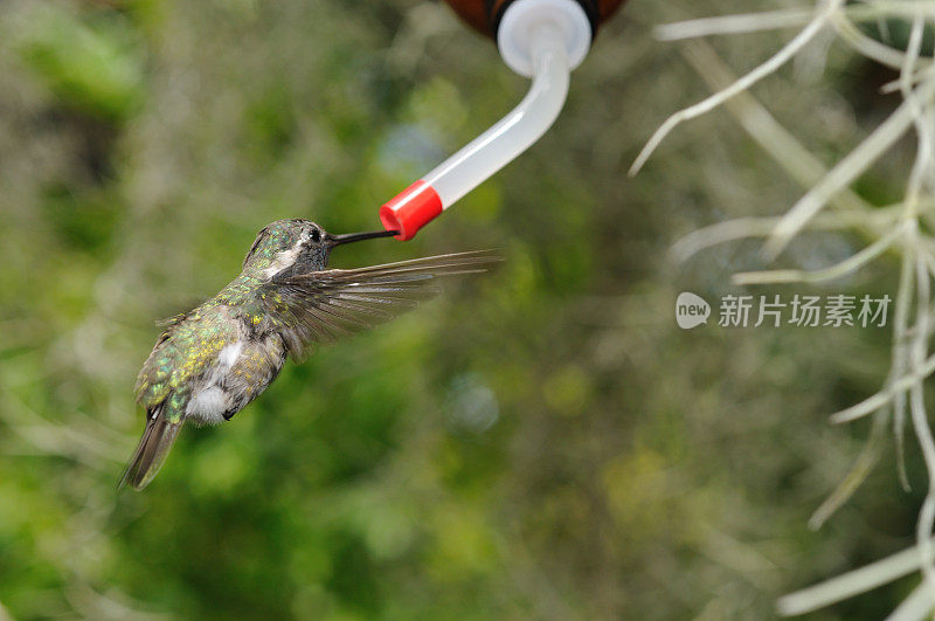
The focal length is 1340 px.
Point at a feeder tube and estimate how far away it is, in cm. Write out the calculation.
Location: (490, 140)
Edge pixels: (396, 236), (588, 33)
Span in the image = √((588 - 396)² + (236 - 33)²) = 279 px
Real span ≈ 7.0 cm
Distance from the camera = focal length × real span / span in the image = 1340 × 7.0 / 279 = 33.6 cm
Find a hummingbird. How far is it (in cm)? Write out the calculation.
Location: (269, 328)
Edge pixels: (118, 485), (486, 250)
Span in the image = √((486 - 118)² + (485 - 250)²) = 437 px
Real span ≈ 11.6 cm
Distance from the camera = focal length × real span / span in the image = 1340 × 11.6 / 437 = 35.6 cm
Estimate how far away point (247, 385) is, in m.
0.344
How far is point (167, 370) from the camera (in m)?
0.363
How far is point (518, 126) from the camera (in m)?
0.339
